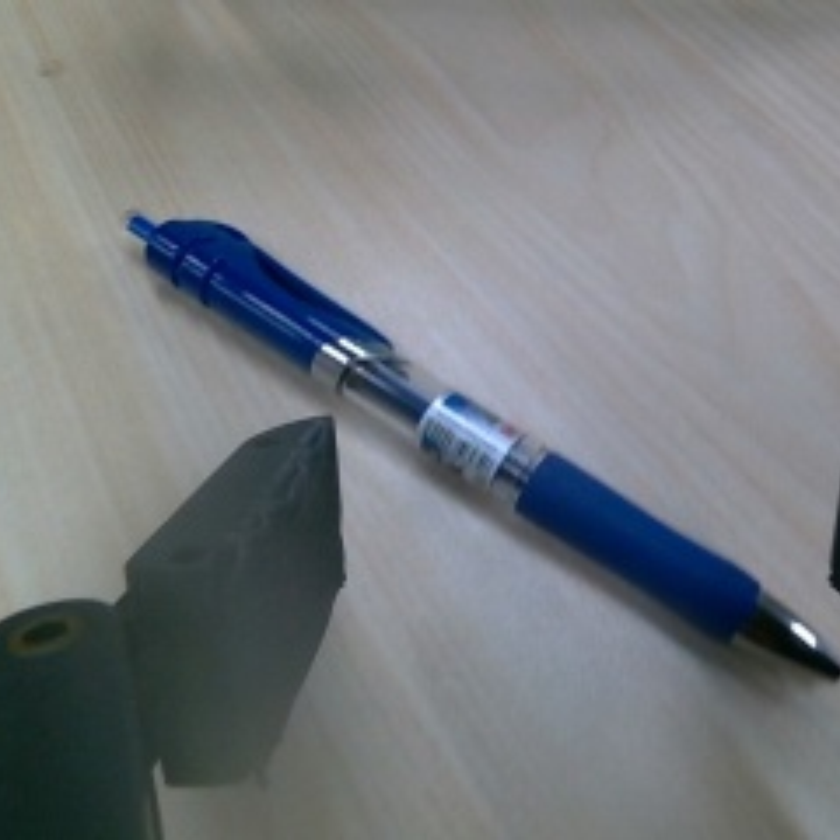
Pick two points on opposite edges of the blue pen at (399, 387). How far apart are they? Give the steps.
Physical size ≈ 14.9 cm
Edges: (146, 217), (826, 674)
Apparent size = sqrt((826 - 146)^2 + (674 - 217)^2) = 819 px
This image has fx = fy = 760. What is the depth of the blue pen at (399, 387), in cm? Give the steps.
Depth = focal length * physical size / apparent size = 760 * 14.9 / 819 = 13.8 cm
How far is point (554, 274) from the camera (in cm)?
15.8
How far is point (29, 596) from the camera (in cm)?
11.8
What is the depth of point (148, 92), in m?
0.178
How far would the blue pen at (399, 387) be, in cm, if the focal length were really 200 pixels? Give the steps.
Depth = focal length * physical size / apparent size = 200 * 14.9 / 819 = 3.6 cm
